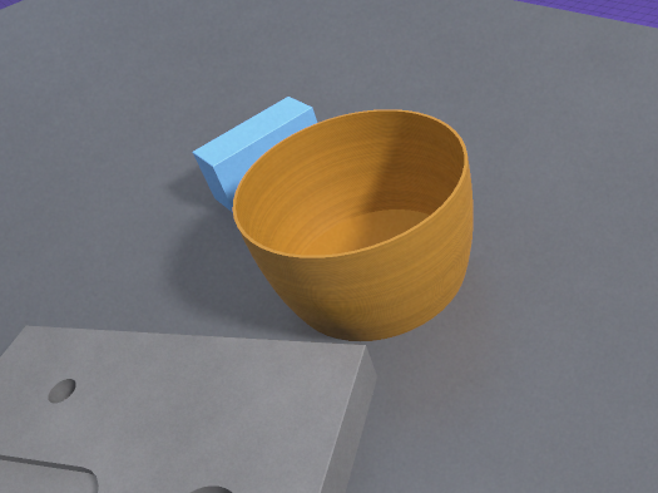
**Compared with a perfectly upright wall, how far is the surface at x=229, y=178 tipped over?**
0 deg

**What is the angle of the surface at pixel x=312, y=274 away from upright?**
2 deg

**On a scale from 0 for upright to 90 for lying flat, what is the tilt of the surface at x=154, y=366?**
90 deg

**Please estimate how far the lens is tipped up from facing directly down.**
51 deg

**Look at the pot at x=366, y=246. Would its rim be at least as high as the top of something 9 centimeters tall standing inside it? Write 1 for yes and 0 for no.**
0

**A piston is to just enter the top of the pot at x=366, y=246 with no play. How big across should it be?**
10 centimeters

